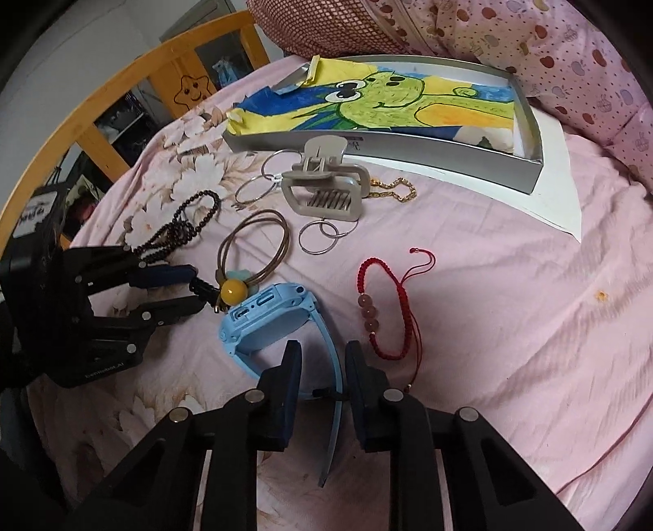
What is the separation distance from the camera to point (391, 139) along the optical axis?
6.78 inches

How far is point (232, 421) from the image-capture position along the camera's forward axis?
0.06m

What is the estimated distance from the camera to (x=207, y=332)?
0.532ft

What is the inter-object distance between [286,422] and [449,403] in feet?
0.28

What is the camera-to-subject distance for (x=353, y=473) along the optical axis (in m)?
0.10

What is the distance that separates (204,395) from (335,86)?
0.43 metres

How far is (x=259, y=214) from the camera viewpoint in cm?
20.5

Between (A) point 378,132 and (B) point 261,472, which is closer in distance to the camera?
(B) point 261,472

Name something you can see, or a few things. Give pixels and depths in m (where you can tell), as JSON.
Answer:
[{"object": "blue watch", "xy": [265, 322], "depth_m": 0.122}, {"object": "gold chain", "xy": [391, 189]}, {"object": "red bracelet", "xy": [379, 314]}]

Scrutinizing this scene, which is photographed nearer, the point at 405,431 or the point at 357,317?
the point at 405,431

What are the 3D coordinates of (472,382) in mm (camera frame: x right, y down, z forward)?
(78, 51, 107)

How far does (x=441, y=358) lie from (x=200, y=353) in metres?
0.15

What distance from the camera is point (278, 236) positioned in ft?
0.61

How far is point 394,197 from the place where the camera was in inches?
7.02

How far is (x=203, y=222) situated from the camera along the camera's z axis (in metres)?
0.21

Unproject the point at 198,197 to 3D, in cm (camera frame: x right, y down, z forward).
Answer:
(-13.9, -9.7, 24.4)

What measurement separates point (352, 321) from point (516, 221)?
14.3cm
